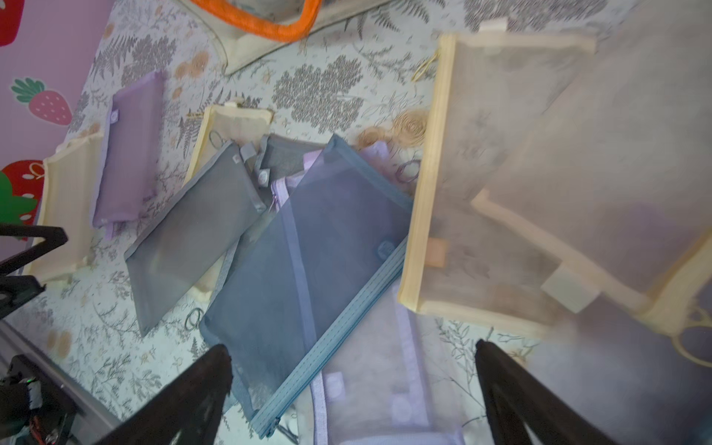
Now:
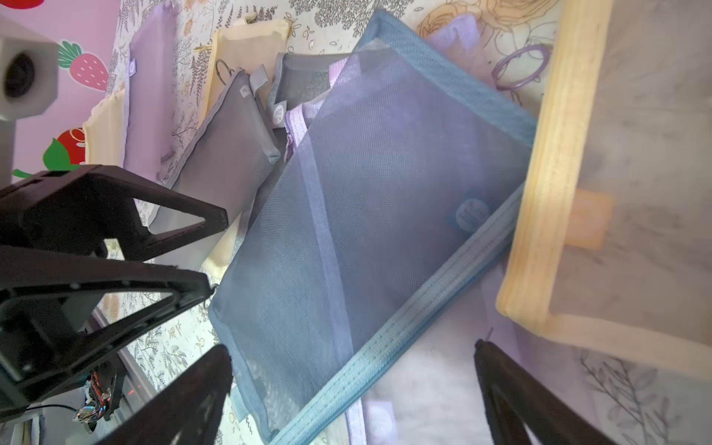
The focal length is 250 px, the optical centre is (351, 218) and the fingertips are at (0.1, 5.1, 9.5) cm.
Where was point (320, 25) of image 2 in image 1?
[295, 119]
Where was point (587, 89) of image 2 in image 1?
[432, 190]
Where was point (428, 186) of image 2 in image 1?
[362, 232]
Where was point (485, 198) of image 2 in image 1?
[393, 241]
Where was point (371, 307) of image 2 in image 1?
[327, 308]
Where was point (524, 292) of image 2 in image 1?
[407, 290]
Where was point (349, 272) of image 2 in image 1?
[315, 287]
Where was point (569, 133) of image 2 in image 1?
[425, 210]
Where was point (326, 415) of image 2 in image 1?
[297, 387]
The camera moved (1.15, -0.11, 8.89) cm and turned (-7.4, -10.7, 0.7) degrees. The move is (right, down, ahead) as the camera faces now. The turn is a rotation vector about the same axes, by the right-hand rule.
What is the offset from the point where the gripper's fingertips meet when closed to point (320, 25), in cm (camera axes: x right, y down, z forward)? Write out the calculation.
In image 1: (295, 119)
Lens distortion: small
Corrected for the turn = (295, 119) rotated by (7.4, 10.7, -0.7) degrees = (339, 83)
Parallax in y = 83 - 25 = 58 px
Pixels from centre = 83 - 218 = -135 px
Depth = (focal length * move down - pixels from centre * move ahead) / parallax = (250 * (-0.11) - (-135) * 8.89) / 58 = (-27.5 - (-1200.15)) / 58 = 1172.65 / 58 = 20.2 cm
Right of the camera ~ -2.6 cm
Down from the camera ~ -14.6 cm
From the fingertips = (right, down, depth) - fingertips = (-2.6, -14.6, 20.2) - (0.1, 5.1, 9.5) = (-2.7, -19.7, 10.7) cm
Between the fingers? no
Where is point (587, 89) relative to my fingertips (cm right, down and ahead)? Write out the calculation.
In image 1: (432, 190)
Lens distortion: small
Corrected for the turn = (432, 190) rotated by (7.4, 10.7, -0.7) degrees = (490, 151)
Parallax in x = 490 - 587 = -97 px
Pixels from centre = 490 - 351 = 139 px
Depth = (focal length * move right - pixels from centre * move ahead) / parallax = (250 * 1.15 - 139 * 8.89) / (-97) = (287.5 - 1235.71) / (-97) = -948.21 / (-97) = 9.8 cm
Right of the camera ~ 9.3 cm
Down from the camera ~ -4.7 cm
From the fingertips = (right, down, depth) - fingertips = (9.3, -4.7, 9.8) - (0.1, 5.1, 9.5) = (9.2, -9.8, 0.3) cm
Between the fingers? no
